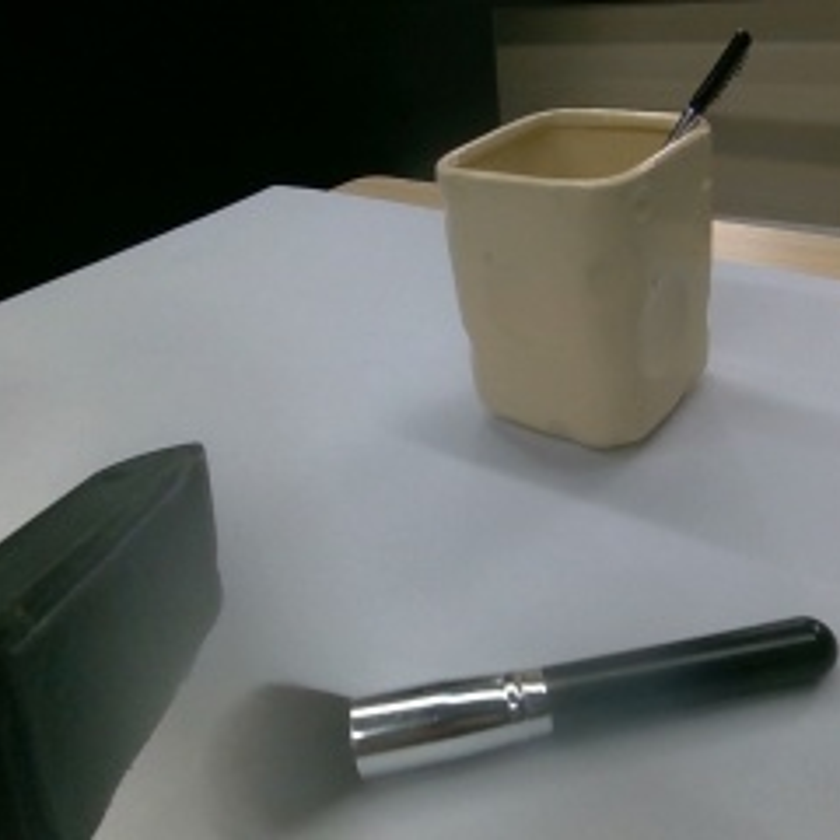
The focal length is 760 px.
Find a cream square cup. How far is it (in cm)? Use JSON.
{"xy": [586, 271], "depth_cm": 24.7}
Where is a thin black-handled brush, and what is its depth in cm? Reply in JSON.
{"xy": [712, 85], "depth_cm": 26.3}
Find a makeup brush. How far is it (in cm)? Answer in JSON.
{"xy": [551, 694], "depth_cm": 19.5}
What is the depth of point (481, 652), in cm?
22.7
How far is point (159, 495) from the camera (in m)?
0.07
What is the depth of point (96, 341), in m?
0.45
